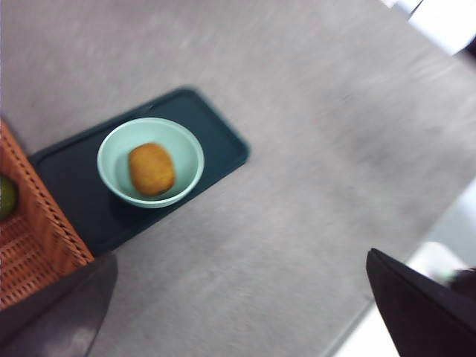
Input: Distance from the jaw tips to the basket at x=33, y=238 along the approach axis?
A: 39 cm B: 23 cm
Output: B
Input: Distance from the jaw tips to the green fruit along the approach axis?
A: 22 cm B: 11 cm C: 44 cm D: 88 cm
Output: A
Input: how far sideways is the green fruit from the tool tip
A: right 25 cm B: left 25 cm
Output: B
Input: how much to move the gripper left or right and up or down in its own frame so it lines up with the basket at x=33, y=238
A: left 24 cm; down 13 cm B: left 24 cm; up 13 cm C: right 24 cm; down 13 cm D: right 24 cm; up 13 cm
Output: A
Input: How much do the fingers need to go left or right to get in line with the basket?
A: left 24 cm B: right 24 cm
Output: A
